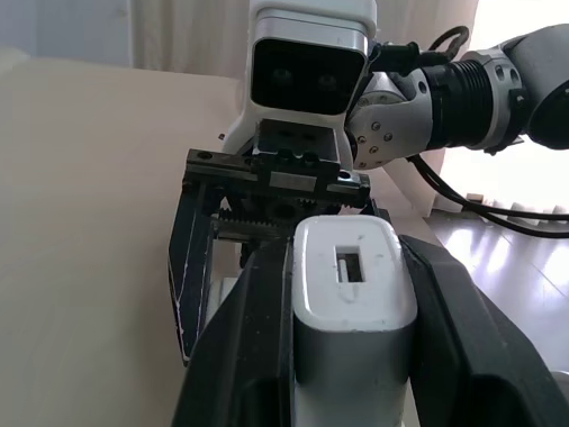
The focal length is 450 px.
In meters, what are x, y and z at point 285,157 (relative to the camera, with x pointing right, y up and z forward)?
(0.000, 0.022, 0.180)

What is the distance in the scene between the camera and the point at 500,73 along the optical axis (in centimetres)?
26.4

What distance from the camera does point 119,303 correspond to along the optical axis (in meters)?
0.200

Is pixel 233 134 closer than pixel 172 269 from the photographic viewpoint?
No

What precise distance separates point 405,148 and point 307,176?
12.2cm

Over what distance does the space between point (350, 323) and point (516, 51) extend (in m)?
0.264

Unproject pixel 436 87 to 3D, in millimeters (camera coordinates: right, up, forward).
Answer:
(93, 77, 266)

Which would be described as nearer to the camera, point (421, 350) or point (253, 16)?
point (421, 350)

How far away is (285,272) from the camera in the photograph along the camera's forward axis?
0.081 m

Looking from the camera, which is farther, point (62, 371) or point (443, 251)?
point (62, 371)

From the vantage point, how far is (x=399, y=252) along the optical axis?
0.090m

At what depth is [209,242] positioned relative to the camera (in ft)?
0.543

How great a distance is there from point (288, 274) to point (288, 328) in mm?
15

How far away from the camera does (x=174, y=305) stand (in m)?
0.145

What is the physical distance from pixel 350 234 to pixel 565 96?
221 mm

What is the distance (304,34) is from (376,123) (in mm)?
126

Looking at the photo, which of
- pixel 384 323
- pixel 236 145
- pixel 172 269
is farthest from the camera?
pixel 236 145

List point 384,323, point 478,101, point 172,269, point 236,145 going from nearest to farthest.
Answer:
point 384,323 → point 172,269 → point 236,145 → point 478,101

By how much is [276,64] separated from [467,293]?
0.389ft

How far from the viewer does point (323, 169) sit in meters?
0.182

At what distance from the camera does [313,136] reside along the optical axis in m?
0.189

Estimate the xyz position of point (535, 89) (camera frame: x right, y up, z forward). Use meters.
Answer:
(0.148, 0.073, 0.255)

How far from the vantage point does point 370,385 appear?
0.078 meters
